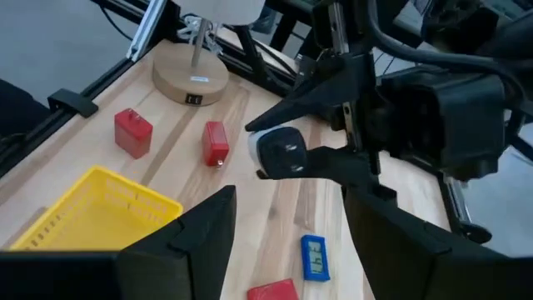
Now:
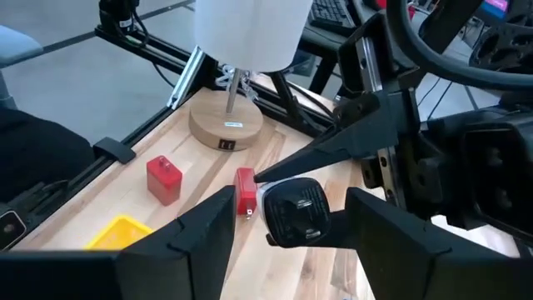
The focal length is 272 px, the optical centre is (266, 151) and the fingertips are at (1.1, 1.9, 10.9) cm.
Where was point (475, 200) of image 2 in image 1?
[408, 139]
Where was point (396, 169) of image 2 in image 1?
[355, 116]
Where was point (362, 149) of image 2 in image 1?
[332, 102]
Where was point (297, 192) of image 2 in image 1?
[285, 138]
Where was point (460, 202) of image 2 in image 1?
[399, 140]
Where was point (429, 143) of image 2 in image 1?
[381, 96]
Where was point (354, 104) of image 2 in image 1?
[325, 64]
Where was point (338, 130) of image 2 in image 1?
[313, 86]
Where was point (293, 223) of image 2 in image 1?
[281, 161]
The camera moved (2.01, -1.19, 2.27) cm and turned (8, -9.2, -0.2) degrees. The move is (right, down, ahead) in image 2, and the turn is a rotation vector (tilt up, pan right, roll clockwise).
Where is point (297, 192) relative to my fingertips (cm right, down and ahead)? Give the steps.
Match in image 1: (285, 138)
Lens distortion: small
With the camera's turn undone = (285, 138) rotated by (-8, 9.2, 0.2) degrees = (330, 176)
Disparity in x = 330 − 297 = 33 px
Pixels from centre = 330 − 266 = 64 px
Depth = (focal length × move right − pixels from centre × move ahead) / disparity = (272 × 2.01 − 64 × 2.27) / 33 = (546.72 − 145.28) / 33 = 401.44 / 33 = 12.2 cm
Right of the camera = (x − centre x) × depth / focal length = (297 − 266) × 12.2 / 272 = 1.4 cm
Down from the camera = (y − centre y) × depth / focal length = (192 − 151) × 12.2 / 272 = 1.8 cm
Offset = (right, down, depth) − fingertips = (1.4, 1.8, 12.2) − (1.1, 1.9, 10.9) = (0.3, -0.1, 1.3) cm
If I closed now, would that point be between the fingertips? maybe
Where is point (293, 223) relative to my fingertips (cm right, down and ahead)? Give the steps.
Match in image 1: (281, 161)
Lens distortion: small
With the camera's turn undone = (281, 161) rotated by (-8, 9.2, 0.2) degrees = (326, 200)
Disparity in x = 326 − 293 = 33 px
Pixels from centre = 326 − 266 = 60 px
Depth = (focal length × move right − pixels from centre × move ahead) / disparity = (272 × 2.01 − 60 × 2.27) / 33 = (546.72 − 136.2) / 33 = 410.52 / 33 = 12.4 cm
Right of the camera = (x − centre x) × depth / focal length = (293 − 266) × 12.4 / 272 = 1.2 cm
Down from the camera = (y − centre y) × depth / focal length = (223 − 151) × 12.4 / 272 = 3.3 cm
Offset = (right, down, depth) − fingertips = (1.2, 3.3, 12.4) − (1.1, 1.9, 10.9) = (0.1, 1.4, 1.5) cm
If I closed now, would that point be between the fingertips? no
